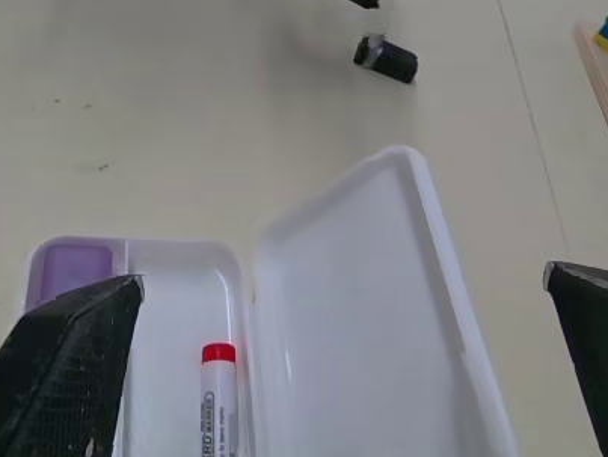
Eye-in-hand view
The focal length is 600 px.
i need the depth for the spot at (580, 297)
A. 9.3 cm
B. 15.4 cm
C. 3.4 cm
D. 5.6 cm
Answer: A
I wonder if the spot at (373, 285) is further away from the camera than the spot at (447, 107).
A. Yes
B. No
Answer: B
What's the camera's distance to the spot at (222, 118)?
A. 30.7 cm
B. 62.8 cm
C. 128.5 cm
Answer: A
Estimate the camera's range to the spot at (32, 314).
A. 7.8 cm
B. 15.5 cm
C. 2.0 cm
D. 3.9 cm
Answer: A
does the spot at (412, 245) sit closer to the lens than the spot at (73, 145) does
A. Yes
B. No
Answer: A
